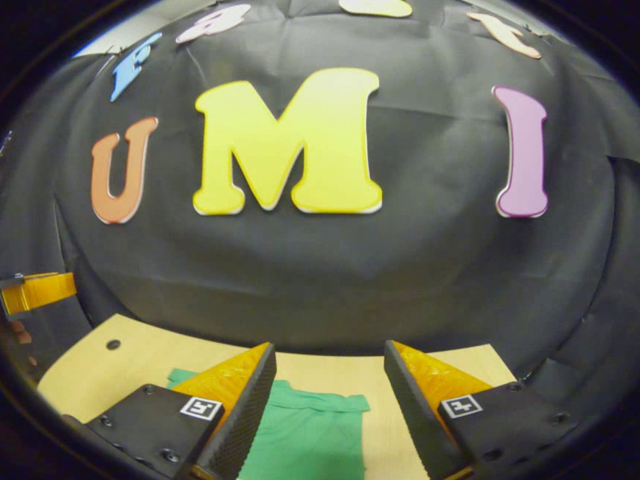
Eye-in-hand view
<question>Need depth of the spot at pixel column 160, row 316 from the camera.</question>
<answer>499 millimetres</answer>
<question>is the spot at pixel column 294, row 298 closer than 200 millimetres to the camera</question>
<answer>no</answer>
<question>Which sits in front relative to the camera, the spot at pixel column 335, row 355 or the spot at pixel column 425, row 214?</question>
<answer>the spot at pixel column 425, row 214</answer>
